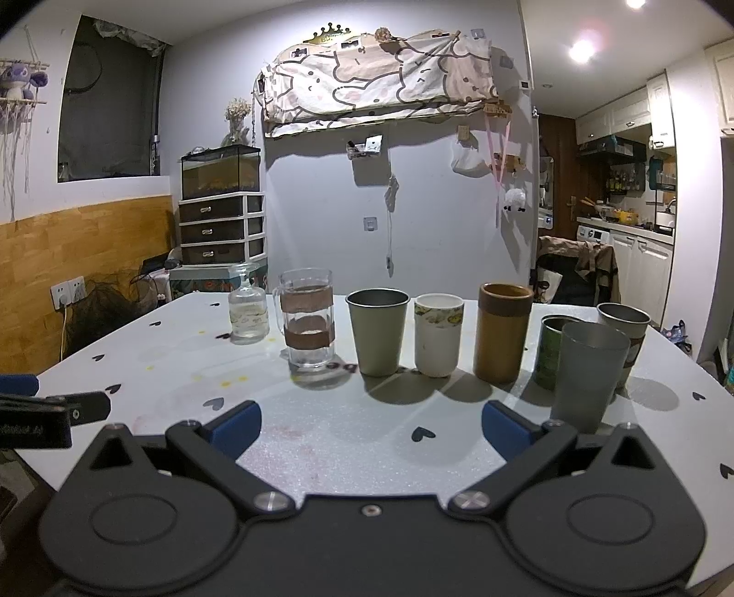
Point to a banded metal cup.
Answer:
(625, 329)

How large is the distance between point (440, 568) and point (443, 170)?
4.311 ft

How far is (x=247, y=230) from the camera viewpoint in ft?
3.981

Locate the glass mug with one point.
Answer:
(308, 319)

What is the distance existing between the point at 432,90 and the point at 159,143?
133.1cm

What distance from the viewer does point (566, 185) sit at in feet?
9.310

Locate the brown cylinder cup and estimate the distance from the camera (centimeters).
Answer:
[503, 332], 38.9 centimeters

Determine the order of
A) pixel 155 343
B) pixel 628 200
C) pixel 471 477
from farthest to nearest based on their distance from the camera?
1. pixel 628 200
2. pixel 155 343
3. pixel 471 477

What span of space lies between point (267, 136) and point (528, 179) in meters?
1.045

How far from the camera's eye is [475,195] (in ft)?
3.927

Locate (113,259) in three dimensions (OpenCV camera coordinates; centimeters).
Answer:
(-106.4, -23.7, 107.6)

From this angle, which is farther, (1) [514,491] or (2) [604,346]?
(2) [604,346]

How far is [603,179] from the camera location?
8.895 ft

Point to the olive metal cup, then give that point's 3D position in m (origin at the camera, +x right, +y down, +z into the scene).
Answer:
(377, 332), at (0.003, 0.017, 0.413)

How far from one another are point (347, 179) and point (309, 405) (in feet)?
3.580

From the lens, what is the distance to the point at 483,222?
1.226 meters

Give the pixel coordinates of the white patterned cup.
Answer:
(438,334)

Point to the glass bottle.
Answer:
(248, 312)

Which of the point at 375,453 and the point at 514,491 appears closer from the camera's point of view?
the point at 514,491

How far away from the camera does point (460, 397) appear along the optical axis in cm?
38.9

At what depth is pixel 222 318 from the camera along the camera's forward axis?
0.661 m

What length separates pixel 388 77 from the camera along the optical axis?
41.94 inches

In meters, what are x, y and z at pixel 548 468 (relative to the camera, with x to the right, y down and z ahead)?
(0.041, 0.036, 0.068)
